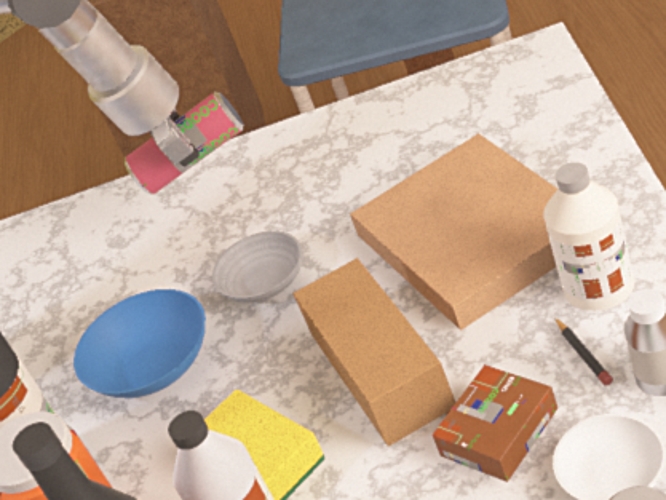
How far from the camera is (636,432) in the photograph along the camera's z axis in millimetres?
1122

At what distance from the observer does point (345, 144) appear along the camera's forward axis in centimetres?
158.3

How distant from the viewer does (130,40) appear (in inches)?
99.44

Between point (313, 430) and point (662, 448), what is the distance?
13.30 inches

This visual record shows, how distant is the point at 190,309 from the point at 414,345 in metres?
0.296

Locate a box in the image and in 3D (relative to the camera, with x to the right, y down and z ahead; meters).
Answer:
[495, 422], at (0.144, 0.152, 1.153)

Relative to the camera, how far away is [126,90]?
137.4 cm

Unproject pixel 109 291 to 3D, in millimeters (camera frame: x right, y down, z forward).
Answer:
(-257, 48, 1512)

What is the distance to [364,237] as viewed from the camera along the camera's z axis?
1.424 meters

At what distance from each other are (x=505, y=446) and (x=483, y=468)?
0.115 ft

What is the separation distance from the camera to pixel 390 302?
49.59 inches

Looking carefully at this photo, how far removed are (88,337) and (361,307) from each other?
0.320 meters

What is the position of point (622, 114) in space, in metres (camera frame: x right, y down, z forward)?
(0.618, -0.290, 2.774)

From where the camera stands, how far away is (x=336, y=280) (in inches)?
51.48

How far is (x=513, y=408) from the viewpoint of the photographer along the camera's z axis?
115.8cm
